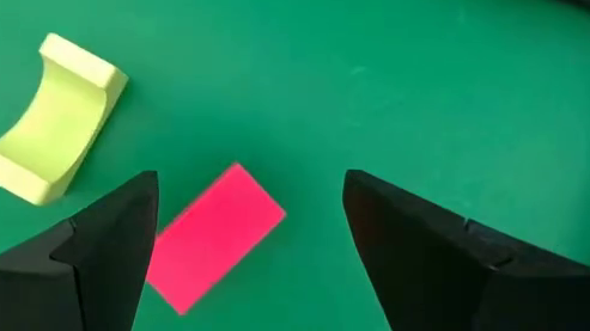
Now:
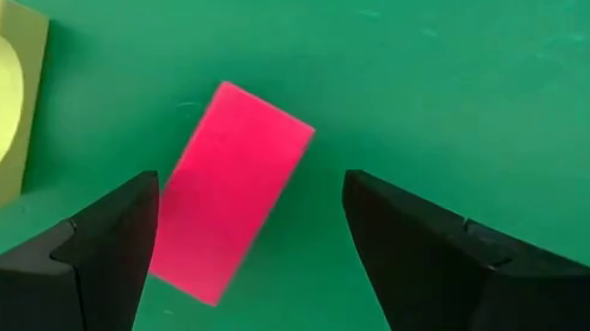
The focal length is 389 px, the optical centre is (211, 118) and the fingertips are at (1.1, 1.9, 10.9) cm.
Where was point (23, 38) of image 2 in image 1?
[112, 92]
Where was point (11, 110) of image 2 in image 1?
[83, 135]
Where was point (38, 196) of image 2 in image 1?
[76, 199]
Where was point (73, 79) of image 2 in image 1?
[128, 122]
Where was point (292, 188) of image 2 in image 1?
[262, 247]
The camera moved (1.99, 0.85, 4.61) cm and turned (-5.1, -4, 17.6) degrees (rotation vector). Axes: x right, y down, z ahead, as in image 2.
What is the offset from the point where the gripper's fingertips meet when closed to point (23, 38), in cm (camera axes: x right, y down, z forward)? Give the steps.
In image 1: (112, 92)
Lens distortion: small
With the camera's turn undone = (112, 92) rotated by (5.1, 4, -17.6) degrees = (131, 85)
Shift in x = 131 - 23 = 108 px
Pixels from centre = 131 - 211 = -80 px
Depth = (focal length · move right - pixels from centre · move ahead) / shift = (389 · 1.99 - (-80) · 4.61) / 108 = (774.11 - (-368.8)) / 108 = 1142.91 / 108 = 10.6 cm
Right of the camera = (x - centre x) · depth / focal length = (23 - 211) · 10.6 / 389 = -5.1 cm
Down from the camera = (y - centre y) · depth / focal length = (38 - 118) · 10.6 / 389 = -2.2 cm
Offset = (right, down, depth) - fingertips = (-5.1, -2.2, 10.6) - (1.1, 1.9, 10.9) = (-6.2, -4.1, -0.3) cm
Is that point where the fingertips would close? no
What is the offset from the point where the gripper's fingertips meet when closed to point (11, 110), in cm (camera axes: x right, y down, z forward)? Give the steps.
In image 1: (83, 135)
Lens distortion: small
With the camera's turn undone = (83, 135) rotated by (5.1, 4, -17.6) degrees = (118, 134)
Shift in x = 118 - 11 = 107 px
Pixels from centre = 118 - 211 = -93 px
Depth = (focal length · move right - pixels from centre · move ahead) / shift = (389 · 1.99 - (-93) · 4.61) / 107 = (774.11 - (-428.73)) / 107 = 1202.84 / 107 = 11.2 cm
Right of the camera = (x - centre x) · depth / focal length = (11 - 211) · 11.2 / 389 = -5.8 cm
Down from the camera = (y - centre y) · depth / focal length = (110 - 118) · 11.2 / 389 = -0.2 cm
Offset = (right, down, depth) - fingertips = (-5.8, -0.2, 11.2) - (1.1, 1.9, 10.9) = (-6.9, -2.1, 0.3) cm
Is that point where the fingertips would close? no
